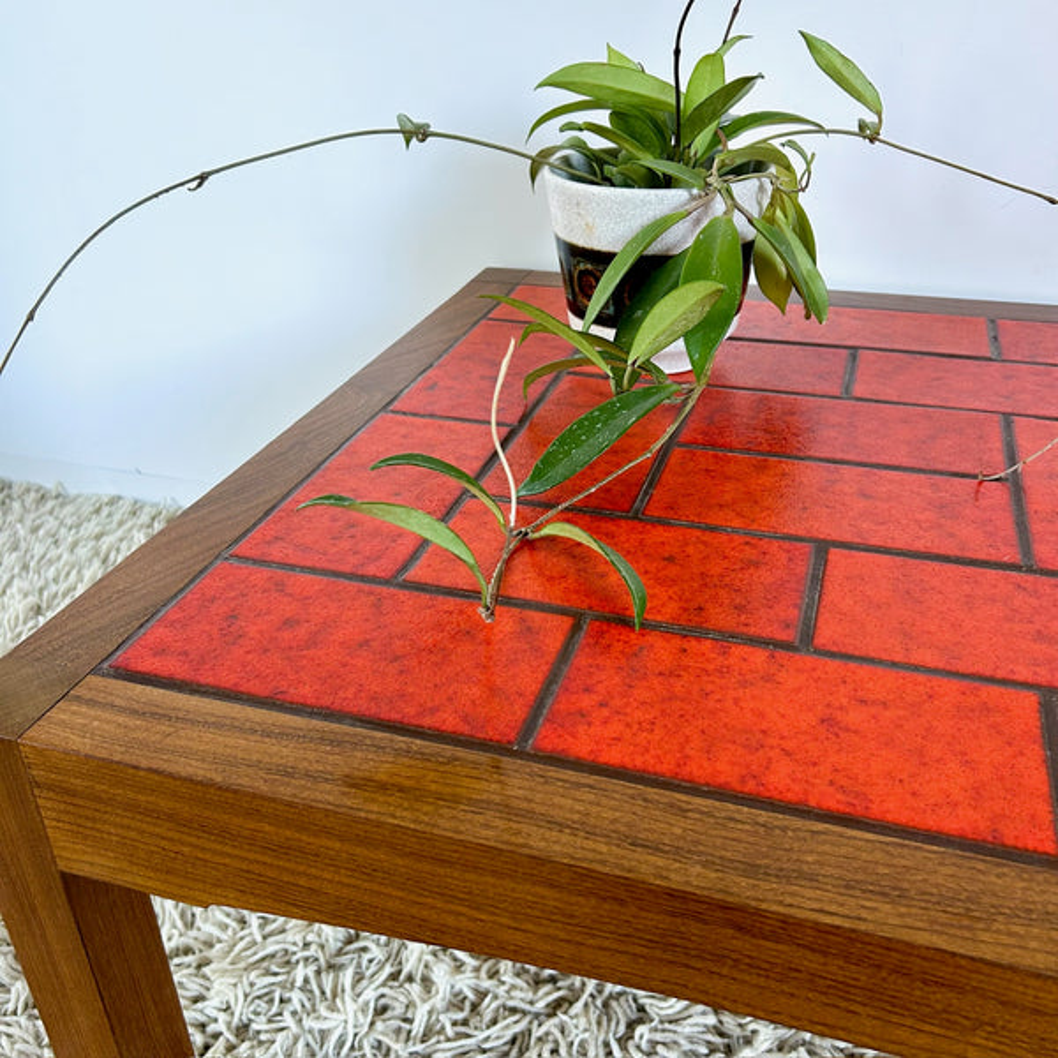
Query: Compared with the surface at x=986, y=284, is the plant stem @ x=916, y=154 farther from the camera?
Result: No
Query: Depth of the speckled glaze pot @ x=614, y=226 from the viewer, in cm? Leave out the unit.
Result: 103.8
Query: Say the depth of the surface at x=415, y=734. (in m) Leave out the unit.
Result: 0.802
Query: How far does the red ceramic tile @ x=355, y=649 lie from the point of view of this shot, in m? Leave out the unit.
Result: 0.854
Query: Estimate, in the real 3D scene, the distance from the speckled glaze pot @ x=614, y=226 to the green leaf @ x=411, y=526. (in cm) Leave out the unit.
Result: 27.5
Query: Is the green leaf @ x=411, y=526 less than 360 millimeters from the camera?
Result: No
